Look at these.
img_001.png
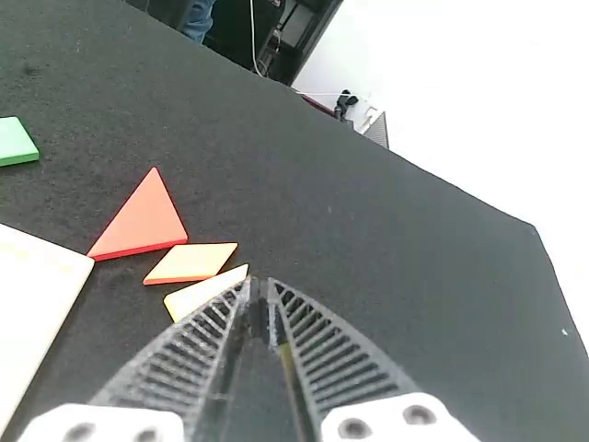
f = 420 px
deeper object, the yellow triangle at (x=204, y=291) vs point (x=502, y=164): point (x=502, y=164)
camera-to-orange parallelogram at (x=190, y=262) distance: 283 millimetres
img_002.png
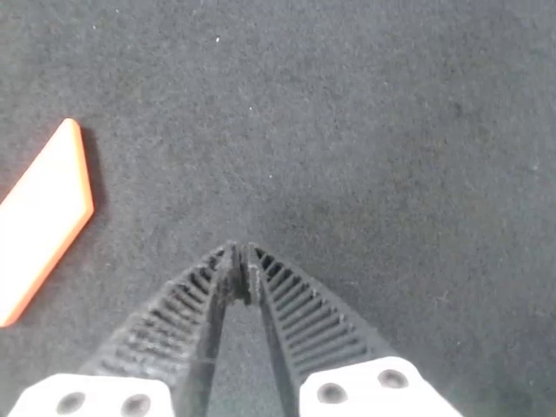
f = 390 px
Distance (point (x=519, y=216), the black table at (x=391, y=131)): 59 millimetres
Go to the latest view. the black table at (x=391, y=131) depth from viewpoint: 153 millimetres
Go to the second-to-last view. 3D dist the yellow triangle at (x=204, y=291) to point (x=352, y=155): 249 millimetres
